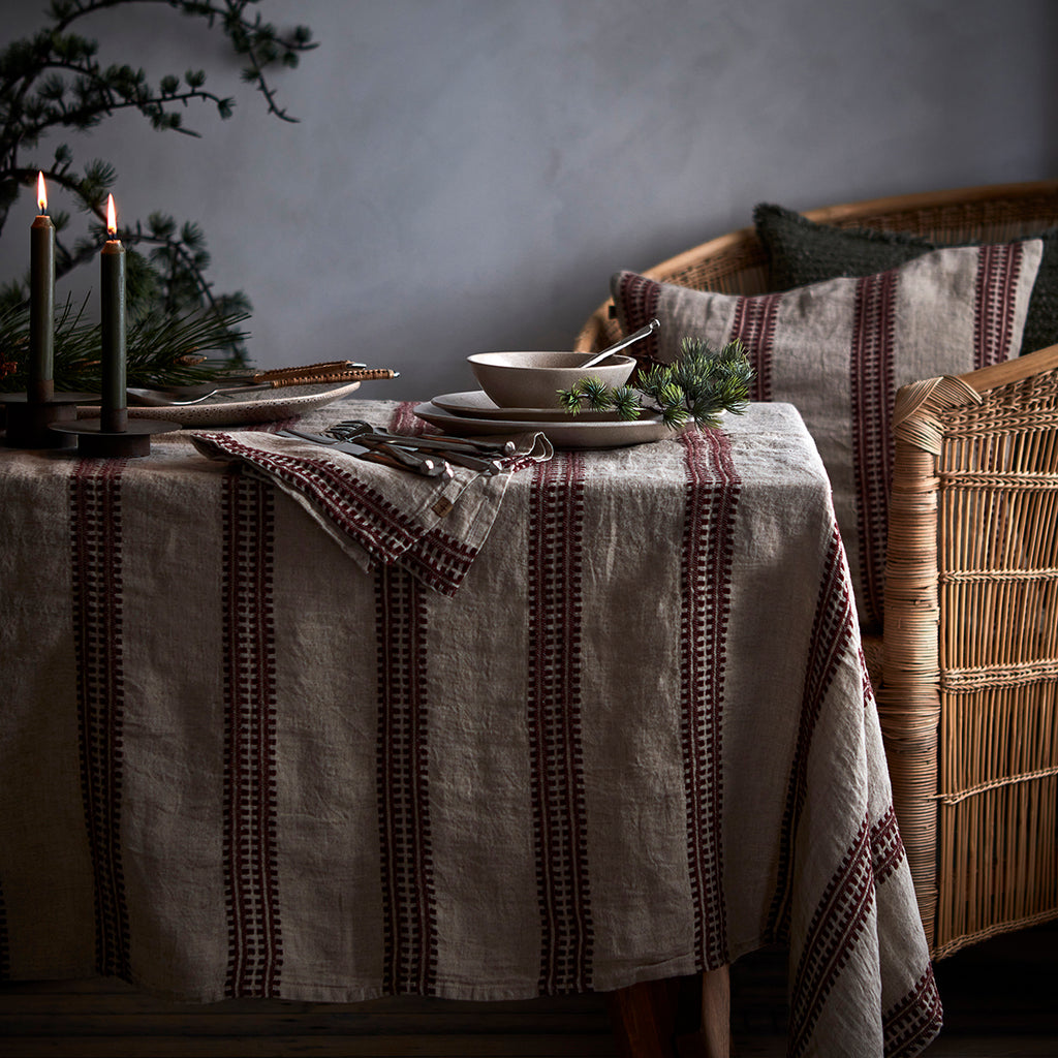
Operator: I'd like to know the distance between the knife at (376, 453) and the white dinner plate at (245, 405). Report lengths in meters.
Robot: 0.23 m.
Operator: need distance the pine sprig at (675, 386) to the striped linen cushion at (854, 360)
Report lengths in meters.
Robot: 0.85 m.
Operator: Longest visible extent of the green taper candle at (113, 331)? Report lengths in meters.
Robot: 0.22 m.
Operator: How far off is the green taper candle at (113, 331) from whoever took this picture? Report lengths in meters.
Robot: 1.54 m.
